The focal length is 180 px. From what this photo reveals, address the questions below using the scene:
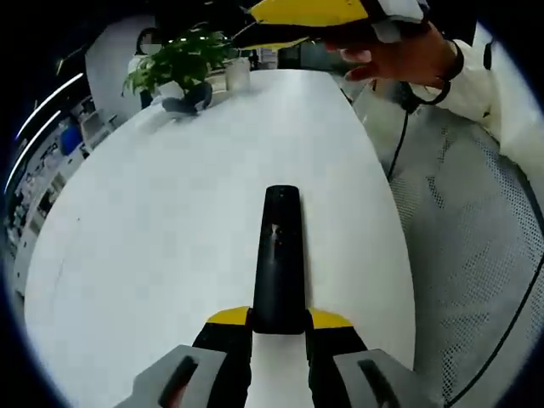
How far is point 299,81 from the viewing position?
0.683 m

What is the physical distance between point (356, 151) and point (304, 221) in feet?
0.590

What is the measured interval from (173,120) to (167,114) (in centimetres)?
13.6

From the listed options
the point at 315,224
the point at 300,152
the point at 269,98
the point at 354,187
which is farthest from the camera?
the point at 269,98

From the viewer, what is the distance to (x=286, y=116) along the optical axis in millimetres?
369

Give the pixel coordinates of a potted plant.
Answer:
[178,59]

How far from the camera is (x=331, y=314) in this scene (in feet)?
0.303

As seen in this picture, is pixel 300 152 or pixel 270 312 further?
pixel 300 152

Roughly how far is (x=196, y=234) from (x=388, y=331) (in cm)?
21.9

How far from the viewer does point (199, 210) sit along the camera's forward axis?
20.4cm

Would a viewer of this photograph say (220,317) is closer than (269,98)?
Yes

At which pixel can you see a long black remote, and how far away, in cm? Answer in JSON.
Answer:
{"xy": [278, 256], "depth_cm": 12.7}

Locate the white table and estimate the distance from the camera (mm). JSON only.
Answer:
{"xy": [170, 220], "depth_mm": 195}

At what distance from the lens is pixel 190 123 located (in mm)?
382

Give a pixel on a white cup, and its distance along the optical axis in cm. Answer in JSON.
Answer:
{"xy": [238, 72], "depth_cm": 45.9}

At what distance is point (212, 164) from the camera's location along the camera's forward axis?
0.848 feet

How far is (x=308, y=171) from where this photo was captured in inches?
9.52

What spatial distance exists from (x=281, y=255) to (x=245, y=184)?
0.131m

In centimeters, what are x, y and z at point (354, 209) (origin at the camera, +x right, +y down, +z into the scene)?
(8.6, -1.1, 20.1)

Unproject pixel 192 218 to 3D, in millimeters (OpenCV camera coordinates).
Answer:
(-106, 0, 196)

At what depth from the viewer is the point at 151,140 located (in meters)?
0.352
